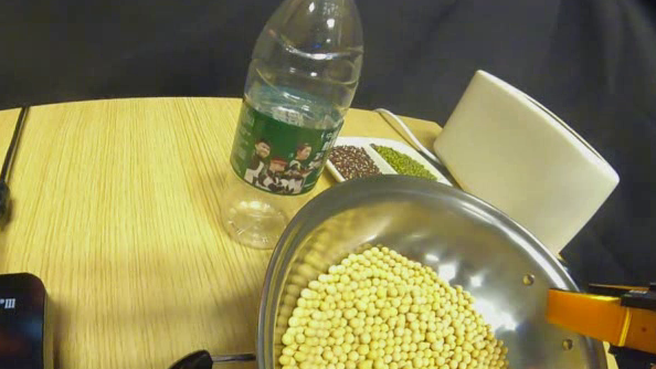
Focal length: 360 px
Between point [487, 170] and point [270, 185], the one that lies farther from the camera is point [487, 170].
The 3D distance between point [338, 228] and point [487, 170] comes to 28.8 centimeters.
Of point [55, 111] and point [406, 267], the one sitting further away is point [55, 111].
